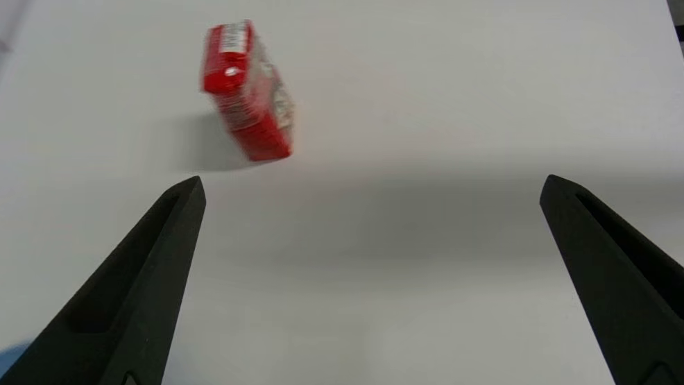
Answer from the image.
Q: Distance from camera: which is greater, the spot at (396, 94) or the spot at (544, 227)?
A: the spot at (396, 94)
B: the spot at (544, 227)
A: A
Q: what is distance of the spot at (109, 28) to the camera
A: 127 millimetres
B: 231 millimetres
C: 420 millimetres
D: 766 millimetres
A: C
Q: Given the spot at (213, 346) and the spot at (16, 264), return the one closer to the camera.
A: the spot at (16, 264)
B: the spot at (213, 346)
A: B
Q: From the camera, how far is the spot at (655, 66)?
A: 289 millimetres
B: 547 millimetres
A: A
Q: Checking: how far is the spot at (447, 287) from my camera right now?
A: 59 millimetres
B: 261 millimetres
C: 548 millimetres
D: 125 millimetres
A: B
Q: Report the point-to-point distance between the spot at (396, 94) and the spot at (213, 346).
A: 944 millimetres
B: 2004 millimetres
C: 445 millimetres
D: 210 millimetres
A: D
